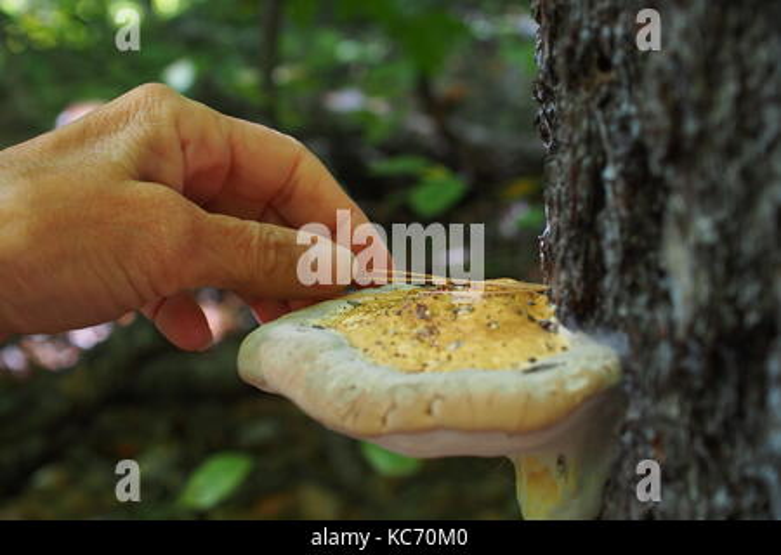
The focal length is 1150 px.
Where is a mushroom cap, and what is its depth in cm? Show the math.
Pixel: (434, 366)
Edges: (240, 356), (618, 377)
Span in the image = sqrt((618 - 240)^2 + (377 - 356)^2) = 379 px
Physical span: about 14.0 cm
Distance from the camera = focal length * physical span / span in the image = 1150 * 14.0 / 379 = 42.5 cm
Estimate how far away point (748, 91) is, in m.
0.389
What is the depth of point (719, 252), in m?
0.399
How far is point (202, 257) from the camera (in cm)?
50.3
